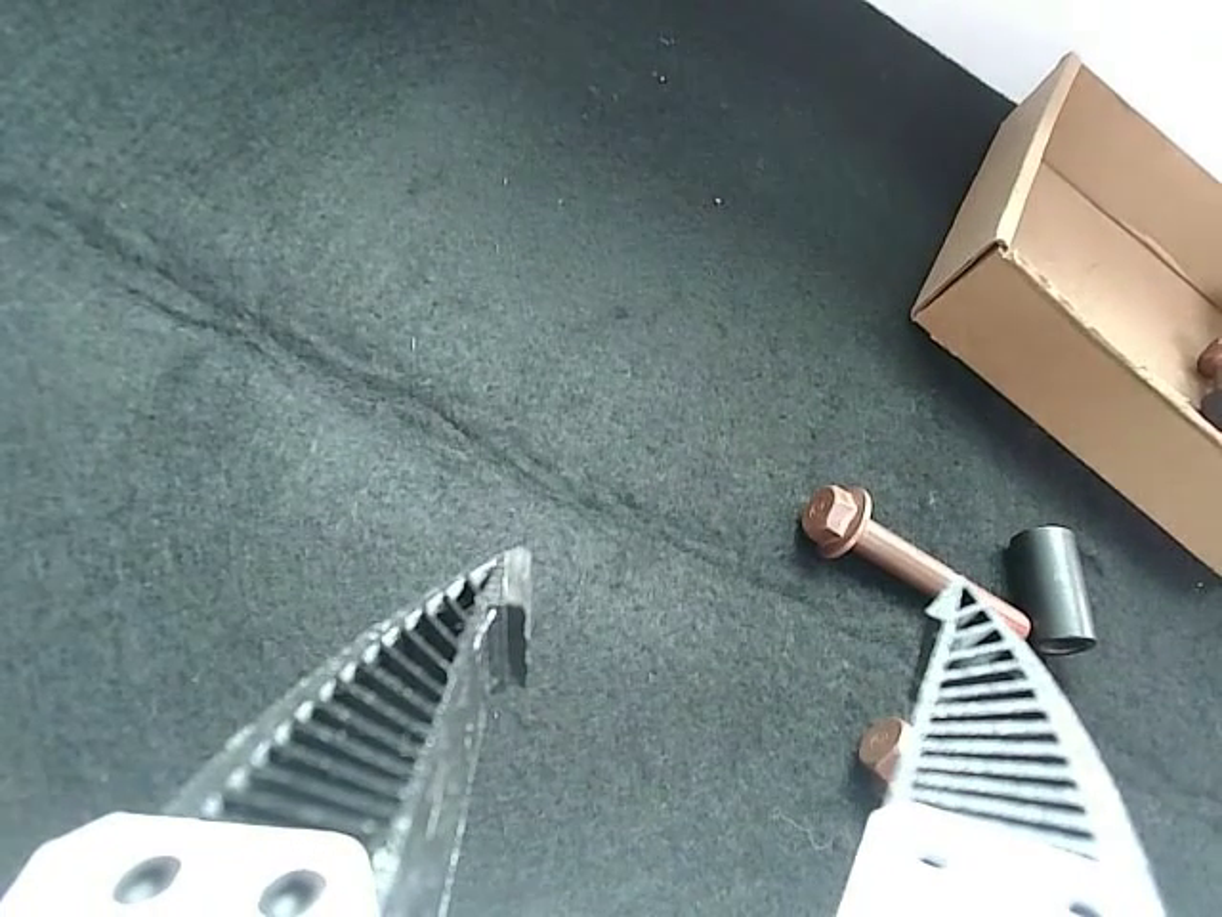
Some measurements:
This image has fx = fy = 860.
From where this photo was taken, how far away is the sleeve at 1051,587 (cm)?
Around 29.2 cm.
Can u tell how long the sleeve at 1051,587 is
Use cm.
Estimated 4.3 cm.
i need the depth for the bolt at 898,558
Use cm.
It's 27.5 cm away.
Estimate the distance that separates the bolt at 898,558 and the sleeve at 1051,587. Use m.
I'd say 0.060 m.
